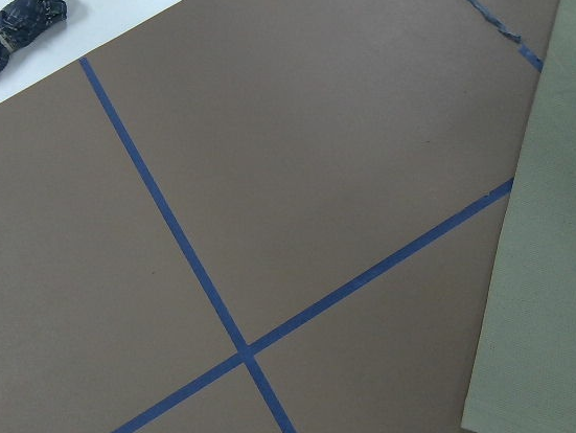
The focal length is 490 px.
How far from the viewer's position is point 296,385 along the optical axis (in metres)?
0.418

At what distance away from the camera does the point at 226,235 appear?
18.60 inches

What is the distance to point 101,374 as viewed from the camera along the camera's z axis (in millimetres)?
436

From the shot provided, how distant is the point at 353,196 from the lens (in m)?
0.474

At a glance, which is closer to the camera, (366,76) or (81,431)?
(81,431)

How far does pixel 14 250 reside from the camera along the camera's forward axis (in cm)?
48.9

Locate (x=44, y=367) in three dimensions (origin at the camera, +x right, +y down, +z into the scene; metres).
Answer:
(-0.226, 0.140, 0.443)

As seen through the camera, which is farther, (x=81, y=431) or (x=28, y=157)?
(x=28, y=157)

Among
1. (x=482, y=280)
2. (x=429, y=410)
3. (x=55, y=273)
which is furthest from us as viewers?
(x=55, y=273)

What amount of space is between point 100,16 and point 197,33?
0.826 ft

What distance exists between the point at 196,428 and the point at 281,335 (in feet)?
0.350

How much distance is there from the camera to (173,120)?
1.724 feet

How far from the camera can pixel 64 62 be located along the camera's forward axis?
0.699 metres

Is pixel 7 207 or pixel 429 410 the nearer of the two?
pixel 429 410

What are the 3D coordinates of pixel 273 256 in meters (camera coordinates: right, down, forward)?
(-0.014, 0.038, 0.460)

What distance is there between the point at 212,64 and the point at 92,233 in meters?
0.229

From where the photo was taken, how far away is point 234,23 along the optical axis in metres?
0.565

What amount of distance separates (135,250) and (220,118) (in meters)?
0.165

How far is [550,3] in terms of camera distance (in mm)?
530

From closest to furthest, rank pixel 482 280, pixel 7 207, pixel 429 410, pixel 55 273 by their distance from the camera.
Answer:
pixel 429 410, pixel 482 280, pixel 55 273, pixel 7 207

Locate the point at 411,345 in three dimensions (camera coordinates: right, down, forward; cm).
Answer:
(10.6, 11.1, 42.1)

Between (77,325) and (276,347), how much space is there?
191 millimetres

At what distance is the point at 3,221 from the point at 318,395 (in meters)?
0.368
